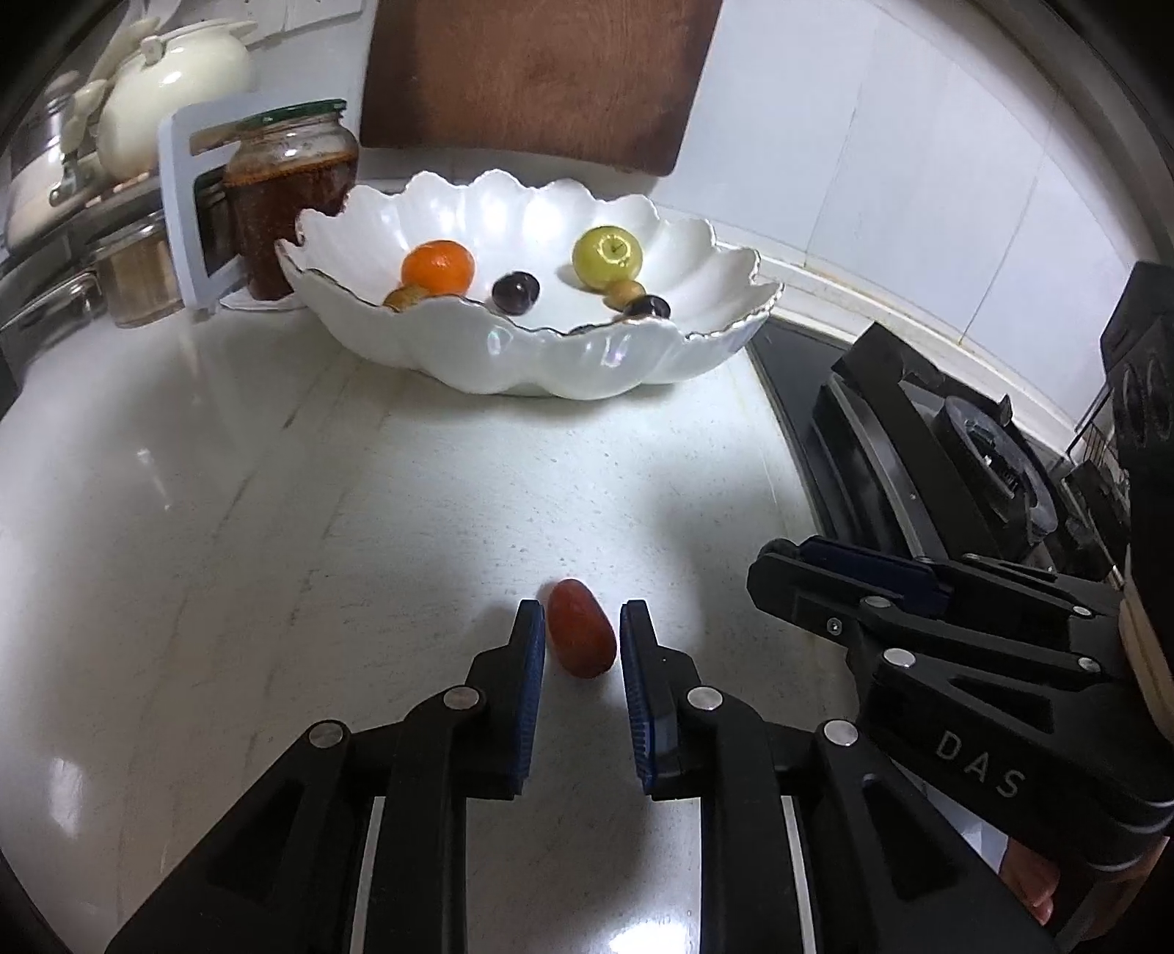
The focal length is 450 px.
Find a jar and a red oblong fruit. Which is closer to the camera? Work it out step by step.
Jar: at (288, 191), depth ≈ 19.0 cm
Red oblong fruit: at (582, 635), depth ≈ 12.6 cm
Comparison: 12.6 < 19.0
Answer: red oblong fruit
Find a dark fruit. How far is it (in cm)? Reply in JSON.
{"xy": [516, 292], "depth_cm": 23.7}
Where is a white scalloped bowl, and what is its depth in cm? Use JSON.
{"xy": [529, 360], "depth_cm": 15.3}
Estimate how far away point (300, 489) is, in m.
0.157
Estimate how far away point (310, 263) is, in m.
0.181
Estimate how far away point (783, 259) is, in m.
0.360
